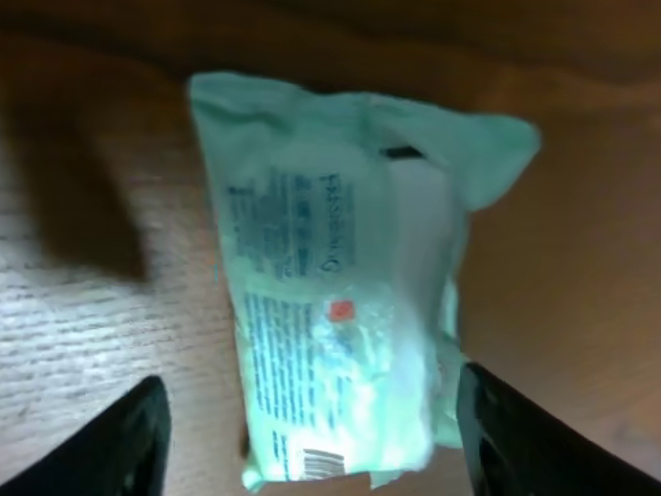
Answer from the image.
In image terms, is the wipes pack left of the end effector? Answer yes or no.
Answer:
No.
How far does the hand have to reach forward to get level with the wipes pack?
Answer:
2.5 centimetres.
To line the tool tip up with the wipes pack, do you move up or down in the image?
Answer:
Up.
